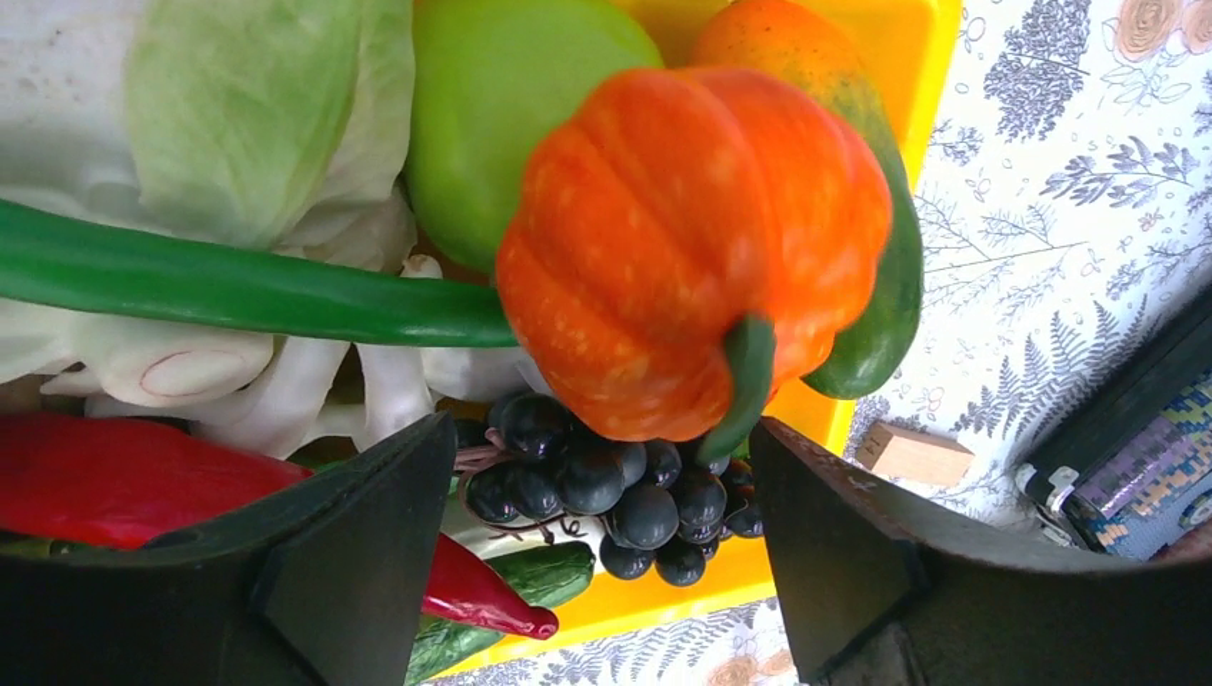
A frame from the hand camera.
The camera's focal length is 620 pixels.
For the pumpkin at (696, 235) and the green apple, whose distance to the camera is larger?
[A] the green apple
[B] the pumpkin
A
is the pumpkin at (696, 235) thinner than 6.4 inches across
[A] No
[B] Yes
B
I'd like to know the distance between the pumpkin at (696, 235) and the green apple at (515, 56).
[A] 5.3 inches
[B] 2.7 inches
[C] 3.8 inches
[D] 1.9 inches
B
